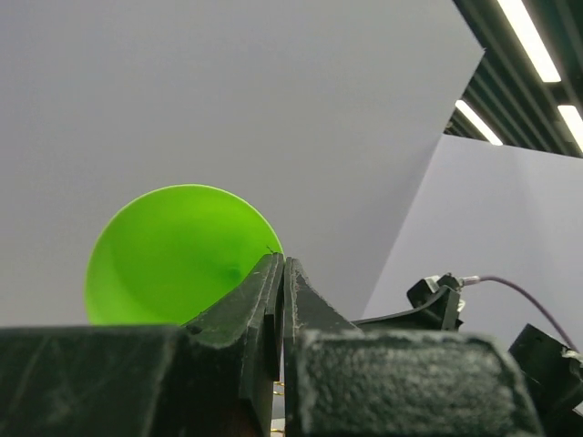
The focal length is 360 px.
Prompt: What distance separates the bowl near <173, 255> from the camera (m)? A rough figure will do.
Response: 0.16 m

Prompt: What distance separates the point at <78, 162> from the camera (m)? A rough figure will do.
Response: 0.56 m

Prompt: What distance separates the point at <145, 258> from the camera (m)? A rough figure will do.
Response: 0.15 m

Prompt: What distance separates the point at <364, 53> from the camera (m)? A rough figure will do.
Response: 0.78 m

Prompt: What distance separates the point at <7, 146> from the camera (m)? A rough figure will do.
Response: 0.51 m

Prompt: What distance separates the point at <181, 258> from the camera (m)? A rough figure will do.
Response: 0.16 m

